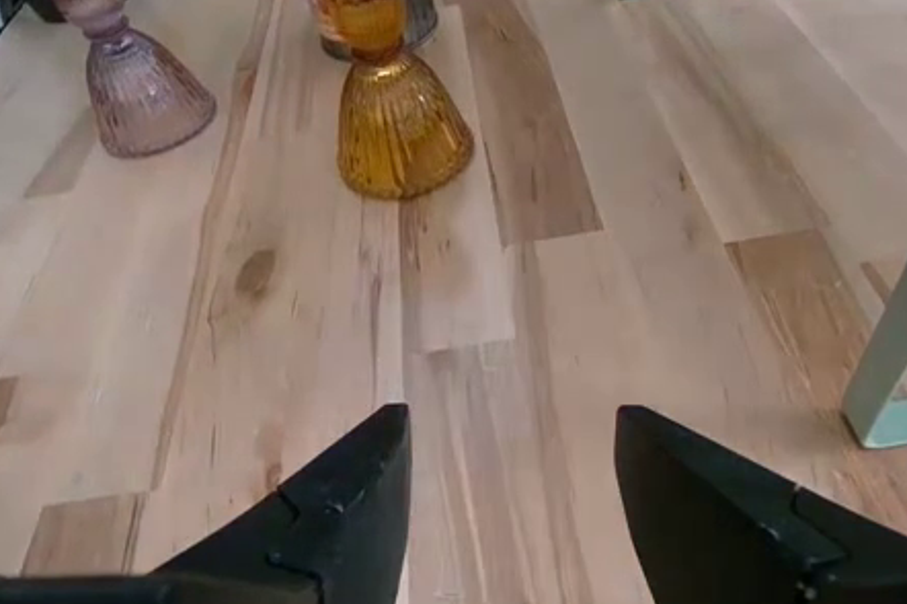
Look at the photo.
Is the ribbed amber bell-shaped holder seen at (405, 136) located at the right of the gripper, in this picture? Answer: no
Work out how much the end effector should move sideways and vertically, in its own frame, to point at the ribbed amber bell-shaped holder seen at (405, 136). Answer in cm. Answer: left by 3.8 cm and up by 2.7 cm
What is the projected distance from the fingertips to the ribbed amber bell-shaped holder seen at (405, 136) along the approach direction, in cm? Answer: 22.1 cm
